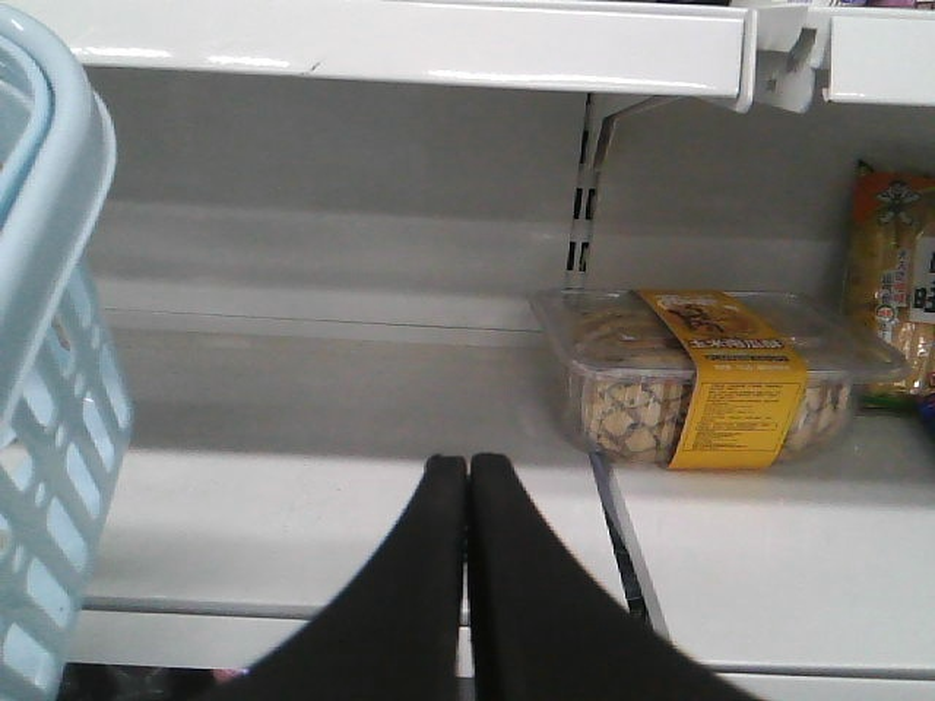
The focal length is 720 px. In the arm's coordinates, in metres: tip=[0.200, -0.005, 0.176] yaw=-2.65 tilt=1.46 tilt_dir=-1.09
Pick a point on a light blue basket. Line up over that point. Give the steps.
Light blue basket: pixel (66, 415)
Going straight down, the gripper lands: below the image
Offset right in the image ~ -0.117 m
Offset up in the image ~ 0.087 m
Image right, in the arm's axes = (cos(yaw), sin(yaw)) = (cos(-2.65), sin(-2.65)) = (-0.882, -0.472)
Image up, in the arm's axes = (-sin(yaw), cos(yaw)) = (0.472, -0.882)
Move = offset right * image right + offset up * image up = -0.117 * (-0.882, -0.472) + 0.087 * (0.472, -0.882) = (0.144, -0.022) m
New position = tip + move = (0.200, -0.005) + (0.144, -0.022) = (0.344, -0.027) m
Distance to move = sqrt(0.144**2 + (-0.022)**2) = 0.146 m
Lined up already (within 0.02 m)? 0.146 >= 0.02, so no
